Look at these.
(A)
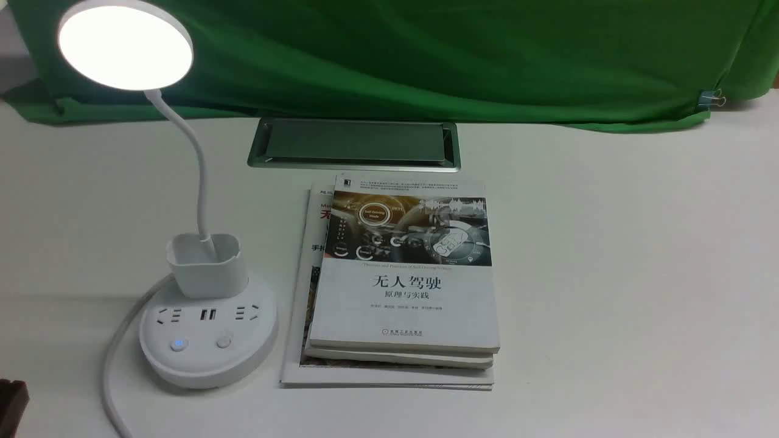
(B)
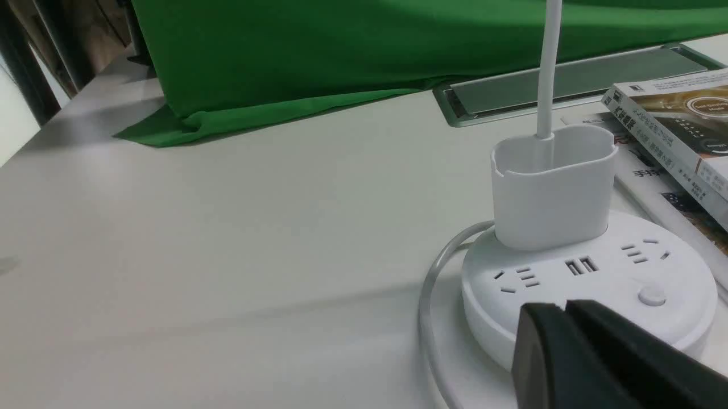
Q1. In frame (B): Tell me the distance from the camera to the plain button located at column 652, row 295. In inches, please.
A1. 10.4

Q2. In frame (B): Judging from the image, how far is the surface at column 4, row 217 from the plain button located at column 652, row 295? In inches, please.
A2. 23.8

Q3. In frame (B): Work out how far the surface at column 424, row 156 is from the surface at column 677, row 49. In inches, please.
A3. 13.6

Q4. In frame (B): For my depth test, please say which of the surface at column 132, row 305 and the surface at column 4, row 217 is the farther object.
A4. surface at column 4, row 217

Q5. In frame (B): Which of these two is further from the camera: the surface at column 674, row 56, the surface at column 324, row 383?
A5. surface at column 674, row 56

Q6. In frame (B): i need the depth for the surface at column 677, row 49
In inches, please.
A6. 23.4

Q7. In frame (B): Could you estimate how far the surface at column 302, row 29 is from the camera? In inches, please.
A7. 23.1

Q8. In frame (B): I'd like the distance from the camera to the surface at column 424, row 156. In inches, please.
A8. 19.5

